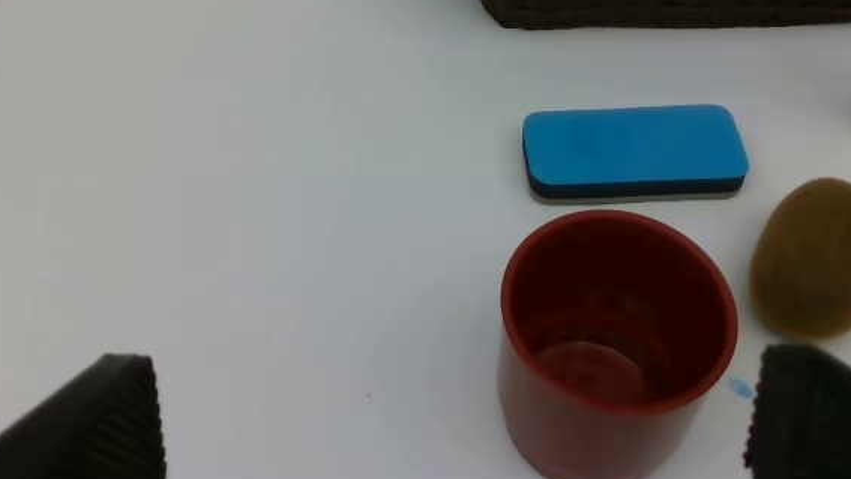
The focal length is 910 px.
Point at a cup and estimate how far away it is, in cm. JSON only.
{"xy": [620, 317], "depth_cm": 40.5}
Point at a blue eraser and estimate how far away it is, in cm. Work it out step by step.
Location: (640, 152)
Opposite edges: (524, 155), (743, 149)
Size in pixels = √((743 - 524)² + (155 - 149)²) = 219 px
Real size ≈ 11.5 cm
Distance = focal length × real size / size in pixels = 910 × 11.5 / 219 = 47.8 cm
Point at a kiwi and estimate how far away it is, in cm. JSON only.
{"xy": [823, 253], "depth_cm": 40.2}
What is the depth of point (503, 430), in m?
0.399
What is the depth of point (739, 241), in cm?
46.6
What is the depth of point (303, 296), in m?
0.440
